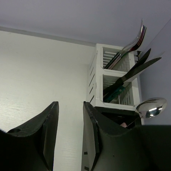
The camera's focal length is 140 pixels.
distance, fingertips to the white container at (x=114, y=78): 24.3 cm
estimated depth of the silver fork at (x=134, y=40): 36.9 cm
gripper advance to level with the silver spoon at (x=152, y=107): 7.2 cm
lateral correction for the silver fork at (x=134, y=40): 16.7 cm right
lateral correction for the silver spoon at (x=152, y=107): Right
